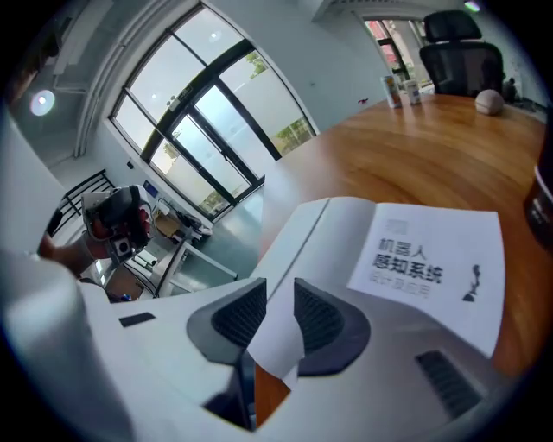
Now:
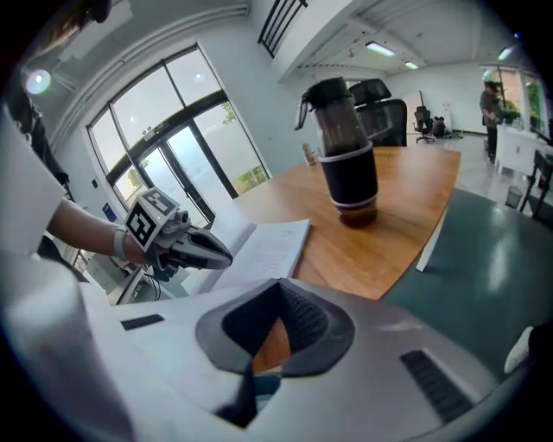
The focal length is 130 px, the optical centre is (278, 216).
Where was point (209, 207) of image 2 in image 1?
[249, 169]
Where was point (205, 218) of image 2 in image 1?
[246, 181]
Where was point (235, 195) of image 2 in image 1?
[278, 156]
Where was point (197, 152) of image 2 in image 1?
[230, 111]
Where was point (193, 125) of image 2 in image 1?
[221, 83]
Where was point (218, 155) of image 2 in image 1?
[253, 111]
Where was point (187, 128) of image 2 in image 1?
[214, 87]
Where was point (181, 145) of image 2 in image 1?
[211, 106]
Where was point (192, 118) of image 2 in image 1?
[217, 76]
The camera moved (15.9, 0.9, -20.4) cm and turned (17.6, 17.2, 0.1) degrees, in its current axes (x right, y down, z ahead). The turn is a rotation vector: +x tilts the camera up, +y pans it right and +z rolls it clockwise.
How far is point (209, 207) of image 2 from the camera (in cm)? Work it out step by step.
Match in image 1: (249, 169)
Lens distortion: small
With the camera's turn undone = (249, 169) rotated by (-17.6, -17.2, -0.1) degrees = (207, 208)
Parallax in x = 207 - 209 = -2 px, too small to triangulate
Depth by eye ~ 299.0 cm
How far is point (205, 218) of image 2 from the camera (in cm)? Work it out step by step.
Match in image 1: (246, 181)
Lens distortion: too large to triangulate
Depth by eye ~ 305.2 cm
